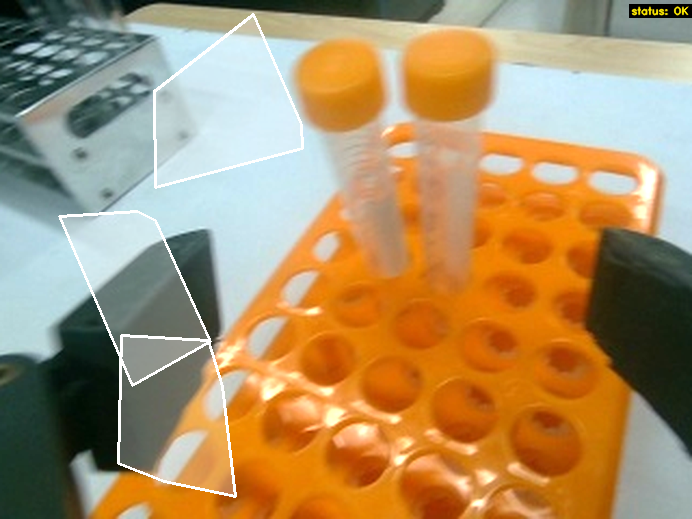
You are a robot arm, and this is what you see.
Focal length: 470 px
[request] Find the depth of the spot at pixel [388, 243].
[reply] 15.3 cm, roughly.
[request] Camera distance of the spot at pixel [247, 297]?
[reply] That's 24.0 cm.
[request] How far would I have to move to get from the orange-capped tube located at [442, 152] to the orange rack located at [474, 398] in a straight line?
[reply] Close to 7.0 cm.
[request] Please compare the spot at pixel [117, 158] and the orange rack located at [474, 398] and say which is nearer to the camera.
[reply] Closer: the orange rack located at [474, 398]
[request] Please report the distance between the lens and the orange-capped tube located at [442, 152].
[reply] Estimated at 11.4 cm.
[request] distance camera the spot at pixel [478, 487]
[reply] Around 11.6 cm.
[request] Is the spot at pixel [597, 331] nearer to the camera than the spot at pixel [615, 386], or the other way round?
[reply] It's the spot at pixel [597, 331].
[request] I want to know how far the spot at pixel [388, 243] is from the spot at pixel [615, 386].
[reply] It's about 7.8 cm.
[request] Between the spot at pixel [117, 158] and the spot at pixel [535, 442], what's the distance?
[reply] Around 29.6 cm.
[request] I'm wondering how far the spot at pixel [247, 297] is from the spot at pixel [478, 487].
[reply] They're about 15.4 cm apart.
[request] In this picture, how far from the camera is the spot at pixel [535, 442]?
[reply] That's 12.0 cm.
